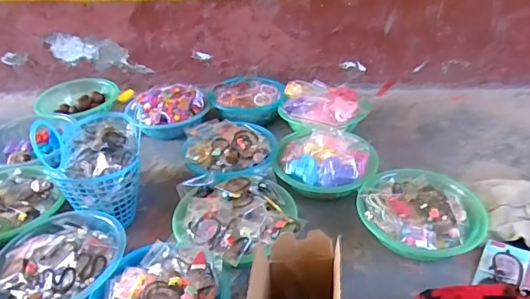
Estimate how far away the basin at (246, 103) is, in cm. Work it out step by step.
Edges: (208, 92), (280, 104)
Real size ≈ 21.2 cm
Size in the image = sqrt((280 - 208)^2 + (104 - 92)^2) = 73 px
Focal length ≈ 440 px
Distance = focal length * real size / size in the image = 440 * 21.2 / 73 = 127.8 cm
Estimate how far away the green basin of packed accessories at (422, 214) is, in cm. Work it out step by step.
Edges: (358, 214), (488, 214)
Real size ≈ 26.3 cm
Size in the image = 488 - 358 = 130 px
Distance = focal length * real size / size in the image = 440 * 26.3 / 130 = 89.0 cm
